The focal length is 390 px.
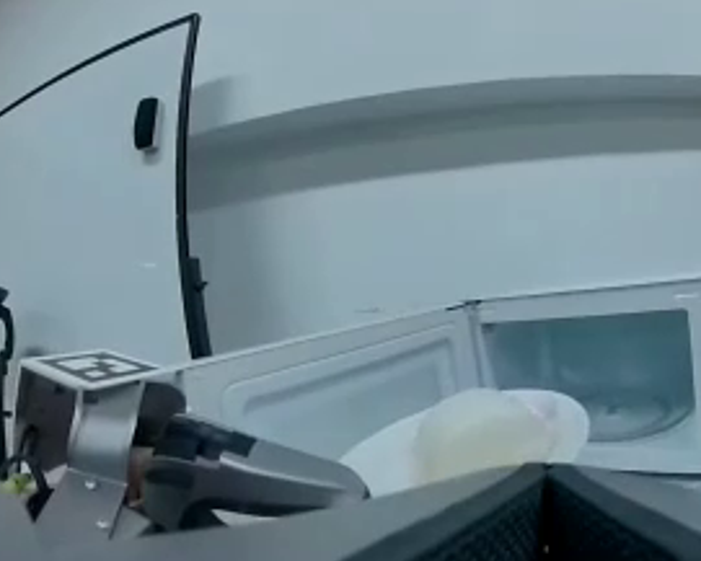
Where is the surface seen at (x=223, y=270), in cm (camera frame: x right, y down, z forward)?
(-36.6, -2.8, 122.1)

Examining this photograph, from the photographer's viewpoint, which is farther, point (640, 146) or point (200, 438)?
point (640, 146)

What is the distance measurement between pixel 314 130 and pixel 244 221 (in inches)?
12.57

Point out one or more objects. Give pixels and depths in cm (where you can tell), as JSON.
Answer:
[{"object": "microwave", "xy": [653, 368]}, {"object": "dish", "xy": [474, 430], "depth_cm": 20.8}]

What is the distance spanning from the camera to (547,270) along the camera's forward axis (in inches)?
35.31

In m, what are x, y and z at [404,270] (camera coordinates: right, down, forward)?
(0.136, -0.026, 1.030)

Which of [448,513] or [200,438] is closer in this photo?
[448,513]

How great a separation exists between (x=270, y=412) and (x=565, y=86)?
0.920 meters

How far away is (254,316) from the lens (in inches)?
46.79

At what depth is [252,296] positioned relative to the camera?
1.190 m

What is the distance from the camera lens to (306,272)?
1.129m

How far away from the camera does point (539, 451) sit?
19.3 cm

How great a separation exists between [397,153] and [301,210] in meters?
0.302

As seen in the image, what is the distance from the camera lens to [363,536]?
0.074 m

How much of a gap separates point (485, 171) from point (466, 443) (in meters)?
0.876

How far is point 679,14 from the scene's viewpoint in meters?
0.627

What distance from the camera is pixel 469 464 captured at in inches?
7.88

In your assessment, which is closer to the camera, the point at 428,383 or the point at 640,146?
the point at 428,383
